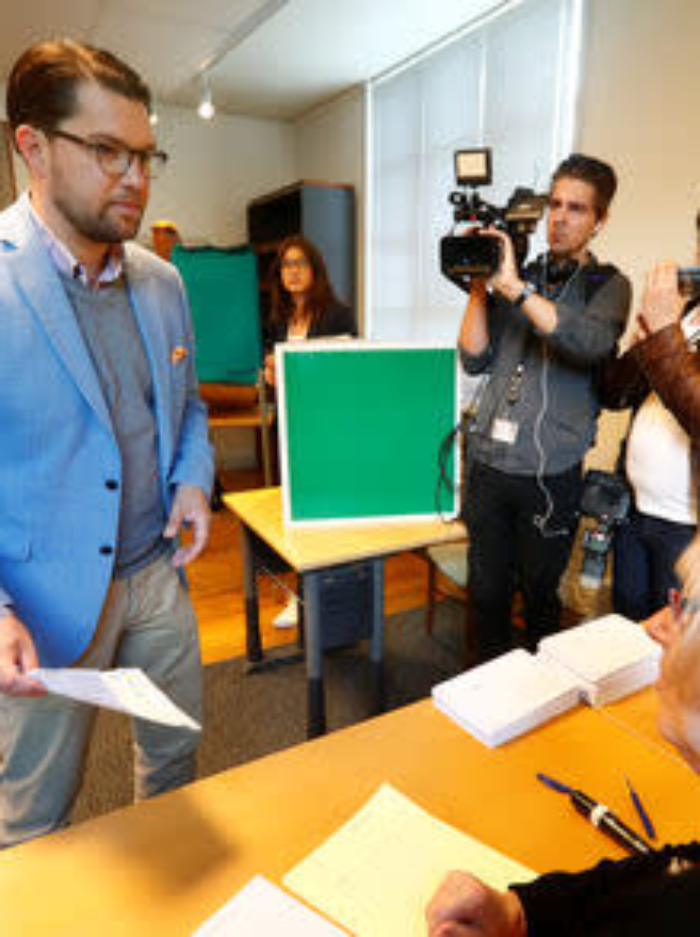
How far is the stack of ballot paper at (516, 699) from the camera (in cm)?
108.0
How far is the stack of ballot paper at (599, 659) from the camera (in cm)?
118.4
